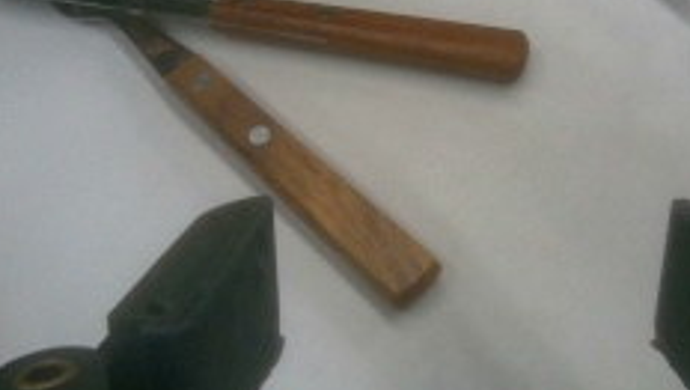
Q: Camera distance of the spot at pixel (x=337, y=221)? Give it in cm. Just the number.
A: 16.5
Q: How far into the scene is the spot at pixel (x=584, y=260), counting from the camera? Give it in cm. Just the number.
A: 16.2
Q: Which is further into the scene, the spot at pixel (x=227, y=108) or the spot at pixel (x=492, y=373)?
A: spot at pixel (x=227, y=108)
